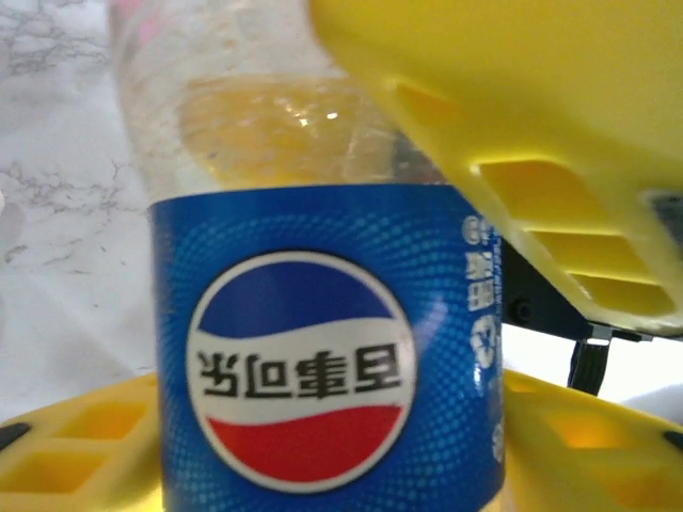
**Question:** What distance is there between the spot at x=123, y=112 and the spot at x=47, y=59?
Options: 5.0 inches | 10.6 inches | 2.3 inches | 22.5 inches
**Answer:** 2.3 inches

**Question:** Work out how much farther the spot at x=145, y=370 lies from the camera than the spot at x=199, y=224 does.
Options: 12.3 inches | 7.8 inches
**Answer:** 7.8 inches

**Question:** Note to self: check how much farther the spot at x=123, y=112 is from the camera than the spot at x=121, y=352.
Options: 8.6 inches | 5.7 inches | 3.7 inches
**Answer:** 3.7 inches

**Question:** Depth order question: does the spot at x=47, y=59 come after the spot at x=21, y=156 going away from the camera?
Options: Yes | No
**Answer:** Yes

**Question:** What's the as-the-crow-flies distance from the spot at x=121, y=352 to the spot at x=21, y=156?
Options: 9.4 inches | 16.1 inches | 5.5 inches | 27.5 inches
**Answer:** 5.5 inches

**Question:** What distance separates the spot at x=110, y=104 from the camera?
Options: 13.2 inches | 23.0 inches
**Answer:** 13.2 inches

